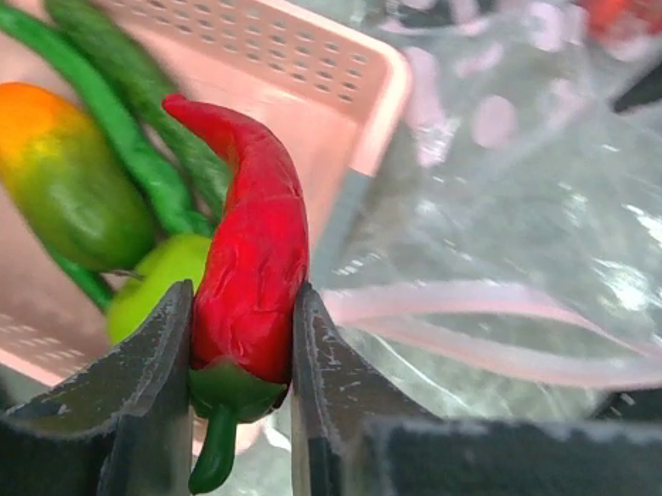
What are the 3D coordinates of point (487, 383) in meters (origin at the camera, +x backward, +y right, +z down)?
(-0.363, 0.089, 0.078)

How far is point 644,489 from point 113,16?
400 millimetres

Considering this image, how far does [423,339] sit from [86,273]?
19.2 centimetres

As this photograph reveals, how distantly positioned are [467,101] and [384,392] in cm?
25.0

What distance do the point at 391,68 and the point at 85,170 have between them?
0.161 m

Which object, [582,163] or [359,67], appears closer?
[359,67]

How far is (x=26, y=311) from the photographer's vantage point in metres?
0.333

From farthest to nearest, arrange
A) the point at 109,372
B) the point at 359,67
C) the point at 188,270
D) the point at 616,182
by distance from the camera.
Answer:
the point at 616,182
the point at 359,67
the point at 188,270
the point at 109,372

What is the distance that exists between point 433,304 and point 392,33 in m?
0.165

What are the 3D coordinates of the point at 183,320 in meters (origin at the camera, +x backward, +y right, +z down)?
(-0.114, -0.028, 0.014)

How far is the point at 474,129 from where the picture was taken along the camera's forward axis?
12.21 inches

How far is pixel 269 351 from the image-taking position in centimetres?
12.1

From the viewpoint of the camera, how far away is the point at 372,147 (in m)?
0.289

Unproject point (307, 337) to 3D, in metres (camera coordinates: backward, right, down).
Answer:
(-0.108, -0.004, 0.016)

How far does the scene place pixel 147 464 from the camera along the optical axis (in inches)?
3.14

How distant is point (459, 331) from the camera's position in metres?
0.363

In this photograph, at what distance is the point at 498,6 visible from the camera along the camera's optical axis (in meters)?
0.357

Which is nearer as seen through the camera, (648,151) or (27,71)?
(27,71)

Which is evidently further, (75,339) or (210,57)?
(210,57)

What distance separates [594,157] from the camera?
0.388m

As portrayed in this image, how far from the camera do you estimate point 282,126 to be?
369 millimetres

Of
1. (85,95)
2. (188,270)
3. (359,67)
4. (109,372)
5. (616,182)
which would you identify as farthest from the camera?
(616,182)

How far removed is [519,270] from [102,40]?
279 mm
